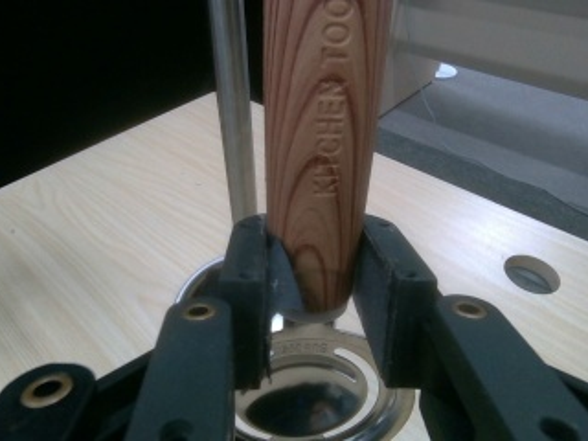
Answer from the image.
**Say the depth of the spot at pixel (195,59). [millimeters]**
~1348 millimeters

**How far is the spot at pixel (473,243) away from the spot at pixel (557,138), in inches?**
~67.2 inches

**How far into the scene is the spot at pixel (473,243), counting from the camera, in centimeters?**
~42.7 centimeters

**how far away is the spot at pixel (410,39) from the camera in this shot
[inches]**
~63.6 inches

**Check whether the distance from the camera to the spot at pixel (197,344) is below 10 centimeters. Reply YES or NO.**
YES

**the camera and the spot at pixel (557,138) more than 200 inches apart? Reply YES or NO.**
NO

